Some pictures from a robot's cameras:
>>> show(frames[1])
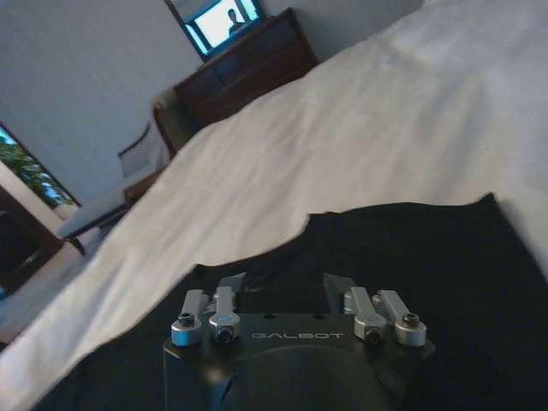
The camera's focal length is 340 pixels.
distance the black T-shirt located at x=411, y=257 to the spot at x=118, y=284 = 0.50 m.
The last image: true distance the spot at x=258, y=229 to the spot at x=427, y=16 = 0.83 m.
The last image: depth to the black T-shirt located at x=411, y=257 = 0.28 m.
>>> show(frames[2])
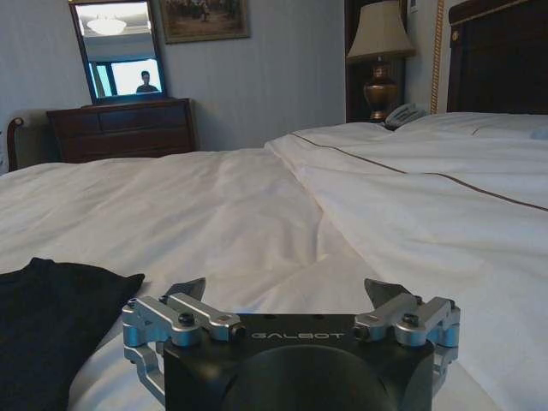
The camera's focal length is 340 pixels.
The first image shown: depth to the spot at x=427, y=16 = 0.90 m.
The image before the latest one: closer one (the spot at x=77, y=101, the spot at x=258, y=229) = The spot at x=258, y=229.
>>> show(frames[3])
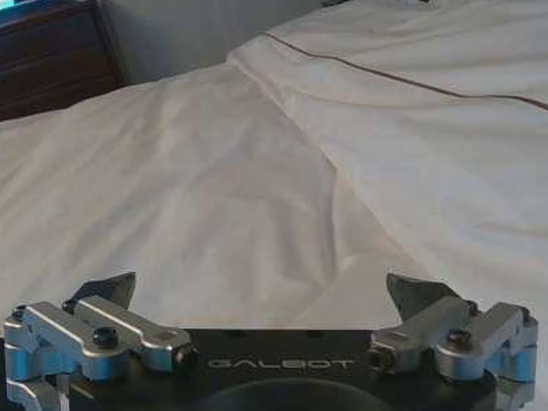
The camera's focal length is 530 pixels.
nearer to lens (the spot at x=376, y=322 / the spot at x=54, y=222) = The spot at x=376, y=322.
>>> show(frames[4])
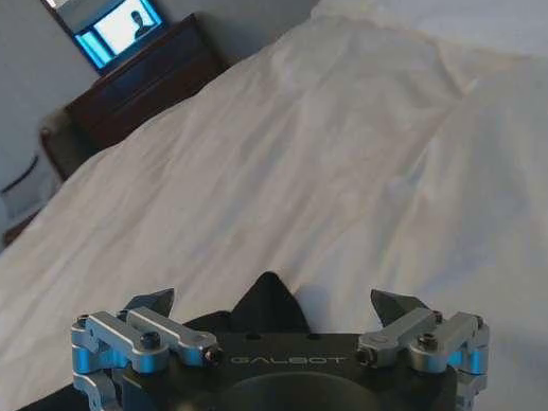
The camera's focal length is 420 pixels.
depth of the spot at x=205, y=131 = 0.88 m.
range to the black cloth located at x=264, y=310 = 0.30 m.
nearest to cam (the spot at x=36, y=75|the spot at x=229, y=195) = The spot at x=229, y=195.
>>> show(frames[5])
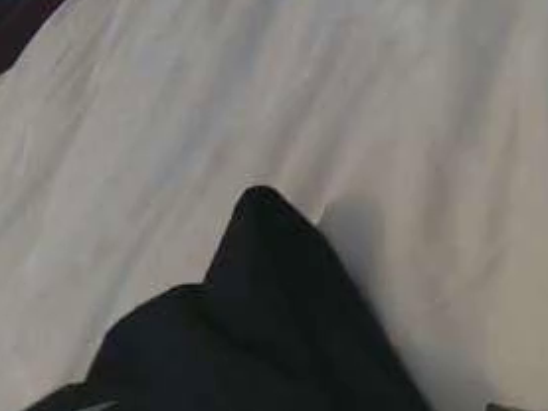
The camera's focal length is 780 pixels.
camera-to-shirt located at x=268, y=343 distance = 0.25 m.
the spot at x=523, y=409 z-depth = 0.18 m.
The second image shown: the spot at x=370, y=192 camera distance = 0.52 m.
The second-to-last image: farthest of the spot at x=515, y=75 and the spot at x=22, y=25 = The spot at x=22, y=25.
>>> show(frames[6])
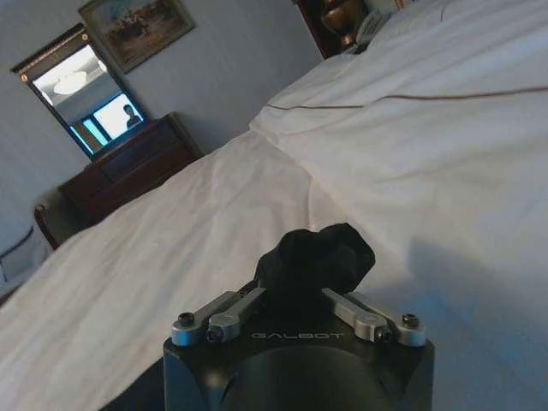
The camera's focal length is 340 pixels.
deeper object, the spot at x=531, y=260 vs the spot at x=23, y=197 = The spot at x=23, y=197.
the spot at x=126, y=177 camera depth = 2.93 m.
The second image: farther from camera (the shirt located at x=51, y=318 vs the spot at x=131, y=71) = The spot at x=131, y=71.
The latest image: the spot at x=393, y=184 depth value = 0.35 m.
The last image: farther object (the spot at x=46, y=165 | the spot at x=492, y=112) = The spot at x=46, y=165.
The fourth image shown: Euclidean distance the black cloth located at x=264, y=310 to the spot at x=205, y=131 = 0.64 m.
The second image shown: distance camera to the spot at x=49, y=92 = 3.10 m.
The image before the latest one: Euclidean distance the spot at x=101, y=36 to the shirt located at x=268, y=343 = 0.75 m.
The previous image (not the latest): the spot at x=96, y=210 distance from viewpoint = 0.49 m.
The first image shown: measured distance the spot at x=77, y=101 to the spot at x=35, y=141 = 0.78 m.
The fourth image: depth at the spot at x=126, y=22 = 3.11 m.
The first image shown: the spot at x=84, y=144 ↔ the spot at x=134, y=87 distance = 0.94 m.
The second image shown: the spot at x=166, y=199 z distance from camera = 0.80 m.
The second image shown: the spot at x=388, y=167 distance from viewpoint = 0.61 m.
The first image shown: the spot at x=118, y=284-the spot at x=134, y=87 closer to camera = The spot at x=118, y=284.
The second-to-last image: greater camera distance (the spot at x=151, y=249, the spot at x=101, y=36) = The spot at x=101, y=36.
